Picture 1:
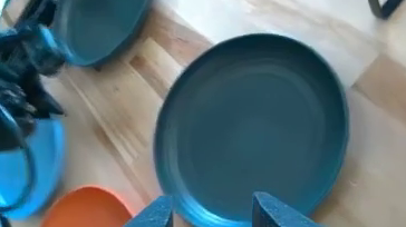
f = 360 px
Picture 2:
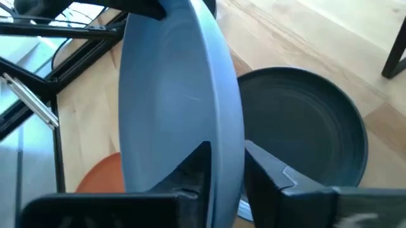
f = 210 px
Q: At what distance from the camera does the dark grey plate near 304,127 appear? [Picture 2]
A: 25.5 cm.
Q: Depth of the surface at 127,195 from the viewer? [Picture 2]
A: 3.5 cm.
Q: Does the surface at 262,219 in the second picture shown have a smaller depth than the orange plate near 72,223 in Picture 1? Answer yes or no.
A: Yes.
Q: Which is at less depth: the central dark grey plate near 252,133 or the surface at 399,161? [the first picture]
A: The surface at 399,161.
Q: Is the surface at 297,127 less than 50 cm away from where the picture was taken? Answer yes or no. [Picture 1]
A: Yes.
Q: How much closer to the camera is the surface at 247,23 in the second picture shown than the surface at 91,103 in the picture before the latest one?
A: 13.6 cm.
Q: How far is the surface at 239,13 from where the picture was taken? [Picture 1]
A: 41.7 cm.
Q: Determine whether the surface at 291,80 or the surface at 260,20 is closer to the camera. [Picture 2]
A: The surface at 291,80.
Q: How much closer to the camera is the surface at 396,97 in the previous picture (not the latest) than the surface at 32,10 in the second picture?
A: 35.8 cm.
